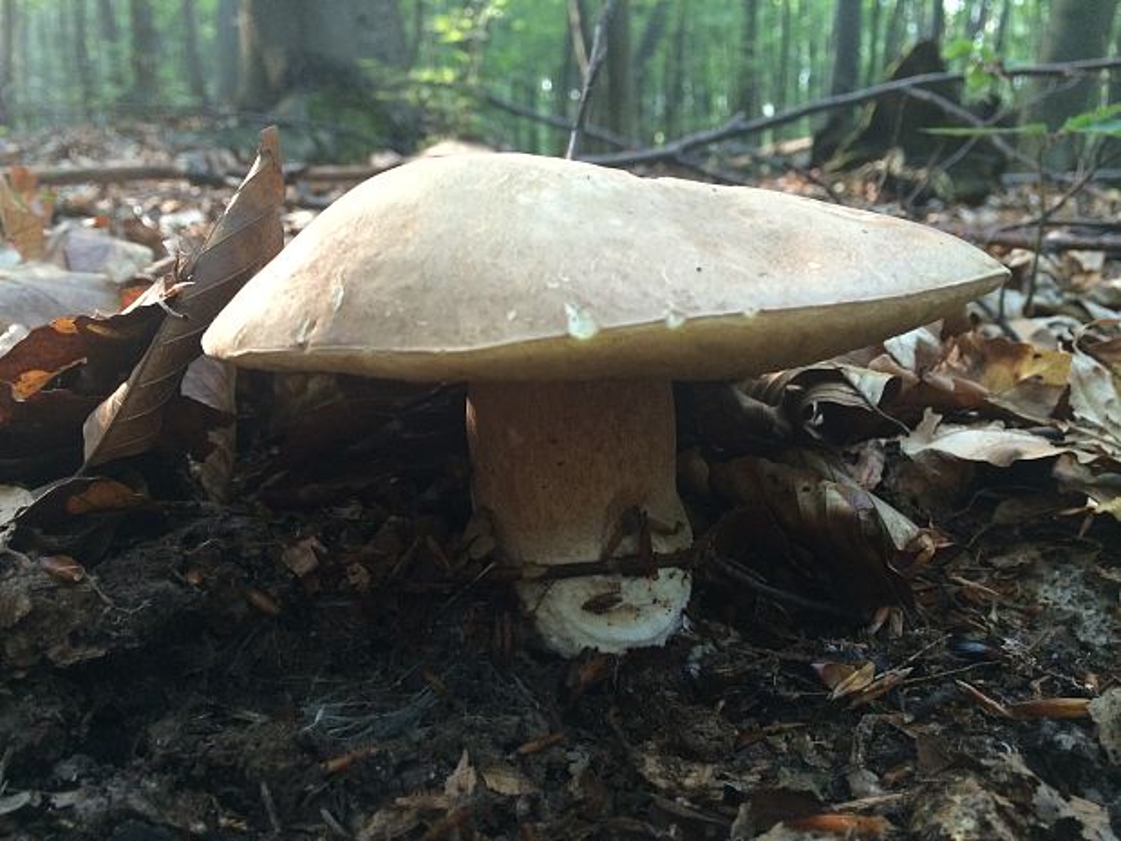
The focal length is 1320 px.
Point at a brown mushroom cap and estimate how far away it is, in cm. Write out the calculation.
Pixel: (588, 279)
Edge pixels: (214, 322), (1006, 274)
Size in pixels = sqrt((1006 - 214)^2 + (322 - 274)^2) = 793 px
True size ≈ 13.8 cm
Depth = focal length * true size / size in pixels = 1320 * 13.8 / 793 = 23.0 cm
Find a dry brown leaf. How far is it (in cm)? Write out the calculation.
Pixel: (196, 310)
Edge pixels: (91, 465), (275, 132)
Size in pixels = sqrt((275 - 91)^2 + (465 - 132)^2) = 380 px
True size ≈ 8.0 cm
Depth = focal length * true size / size in pixels = 1320 * 8.0 / 380 = 27.8 cm
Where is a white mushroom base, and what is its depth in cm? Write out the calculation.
Pixel: (583, 503)
Edge pixels: (543, 384), (630, 648)
Size in pixels = sqrt((630 - 543)^2 + (648 - 384)^2) = 278 px
True size ≈ 5.8 cm
Depth = focal length * true size / size in pixels = 1320 * 5.8 / 278 = 27.5 cm
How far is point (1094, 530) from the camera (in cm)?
31.1
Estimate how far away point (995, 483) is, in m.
0.329
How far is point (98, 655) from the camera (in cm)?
24.7
